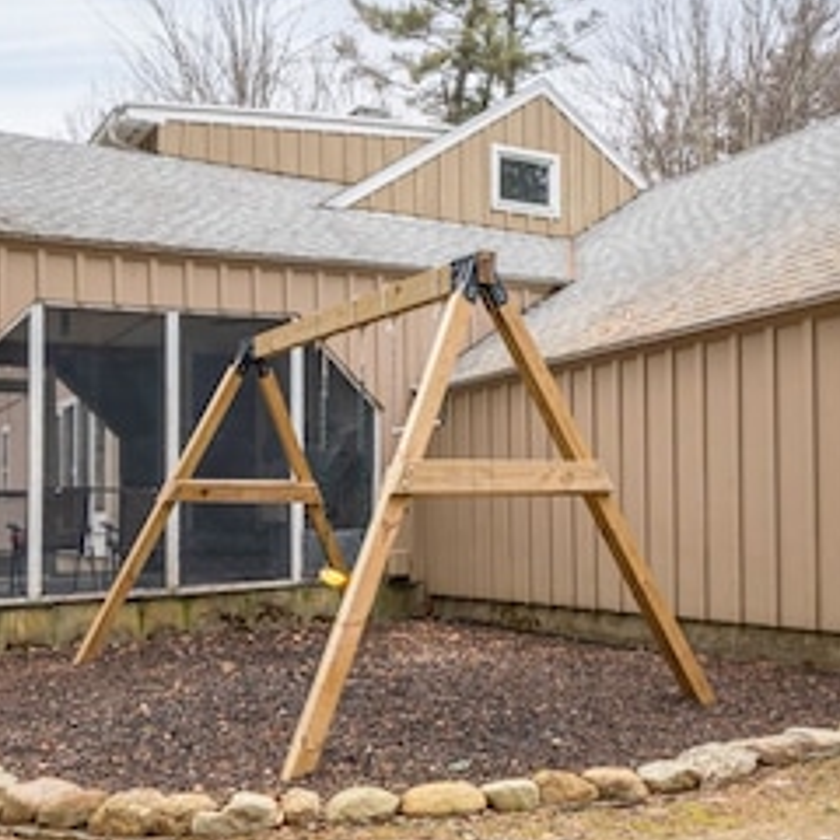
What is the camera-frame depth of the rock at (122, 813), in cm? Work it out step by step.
Edges: (89, 819), (160, 817)
Physical span parallel to the image plane: about 25.6 cm
Span in the image = sqrt((160 - 89)^2 + (819 - 817)^2) = 71 px
Focal length: about 1090 px
Distance from the camera = focal length * physical span / span in the image = 1090 * 25.6 / 71 = 393.0 cm
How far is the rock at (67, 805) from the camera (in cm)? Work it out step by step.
Edges: (36, 822), (106, 793)
Physical span parallel to the image plane: about 27.6 cm
Span in the image = sqrt((106 - 36)^2 + (822 - 793)^2) = 76 px
Distance from the camera = focal length * physical span / span in the image = 1090 * 27.6 / 76 = 395.8 cm
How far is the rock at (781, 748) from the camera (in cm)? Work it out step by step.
Edges: (742, 741), (811, 752)
Physical span parallel to the image plane: about 30.4 cm
Span in the image = sqrt((811 - 742)^2 + (752 - 741)^2) = 70 px
Distance from the camera = focal length * physical span / span in the image = 1090 * 30.4 / 70 = 473.4 cm
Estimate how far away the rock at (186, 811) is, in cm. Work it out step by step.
Edges: (155, 814), (212, 814)
Physical span parallel to the image plane: about 20.6 cm
Span in the image = 212 - 155 = 57 px
Distance from the camera = focal length * physical span / span in the image = 1090 * 20.6 / 57 = 393.9 cm
